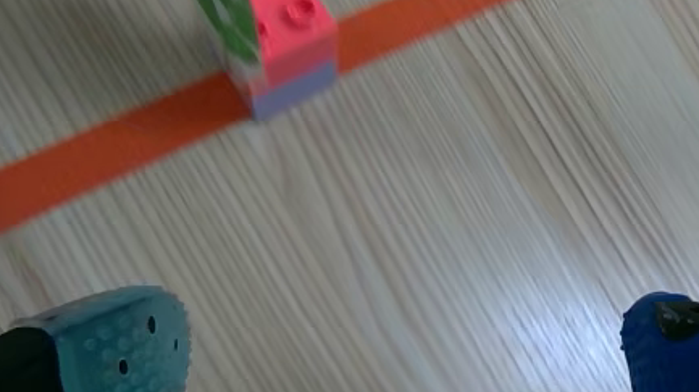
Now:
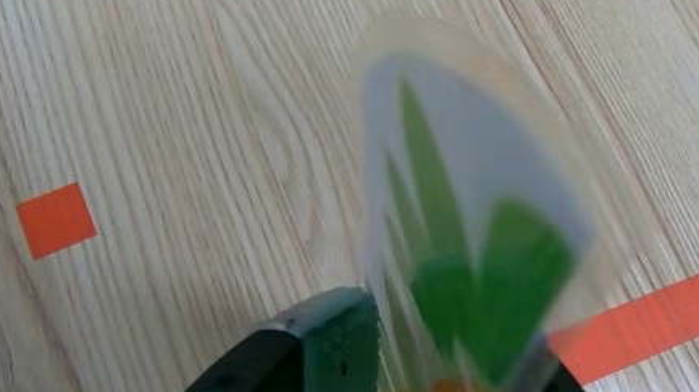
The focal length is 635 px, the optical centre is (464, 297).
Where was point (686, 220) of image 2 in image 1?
out of view
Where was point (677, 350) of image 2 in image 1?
[489, 15]
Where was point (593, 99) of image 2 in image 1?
out of view
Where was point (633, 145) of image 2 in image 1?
out of view
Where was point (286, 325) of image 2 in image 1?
on the gripper
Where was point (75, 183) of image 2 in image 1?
out of view
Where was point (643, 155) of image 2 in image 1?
out of view
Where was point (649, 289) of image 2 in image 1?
out of view
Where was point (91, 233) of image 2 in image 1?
out of view
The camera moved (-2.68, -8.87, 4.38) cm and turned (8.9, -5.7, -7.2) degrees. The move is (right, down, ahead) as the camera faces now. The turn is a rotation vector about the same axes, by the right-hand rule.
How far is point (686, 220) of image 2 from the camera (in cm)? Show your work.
Match in image 1: out of view, so can't triangulate
Depth by eye ≈ 23.7 cm
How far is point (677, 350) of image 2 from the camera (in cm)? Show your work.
Match in image 1: (489, 15)
Lens distortion: small
Corrected for the turn = (489, 15) rotated by (-8.9, 5.7, 7.2) degrees = (577, 133)
Disparity in y = 133 - 350 = -217 px
Pixels from centre = 133 - 297 = -164 px
Depth = (focal length × move down - pixels from centre × move ahead) / disparity = (635 × (-8.87) - (-164) × 4.38) / (-217) = (-5632.45 - (-718.32)) / (-217) = -4914.13 / (-217) = 22.6 cm
